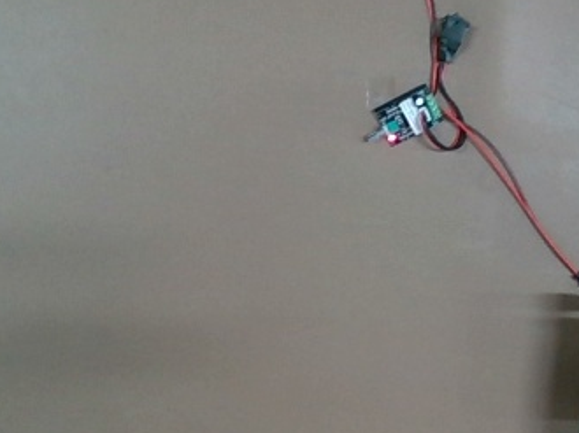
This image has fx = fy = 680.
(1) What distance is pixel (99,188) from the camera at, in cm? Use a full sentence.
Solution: Looking through the camera, pixel (99,188) is about 59.1 centimeters away.
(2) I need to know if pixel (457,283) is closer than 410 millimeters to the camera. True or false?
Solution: false
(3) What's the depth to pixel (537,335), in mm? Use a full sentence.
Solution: The camera sees pixel (537,335) at a depth of 587 millimeters.
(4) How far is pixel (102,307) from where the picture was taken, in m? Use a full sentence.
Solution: Pixel (102,307) sits 0.600 meters from the camera.
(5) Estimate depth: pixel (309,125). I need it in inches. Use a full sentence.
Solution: Pixel (309,125) lies at roughly 22.8 inches from the camera.
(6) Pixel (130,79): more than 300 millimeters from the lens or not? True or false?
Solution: true
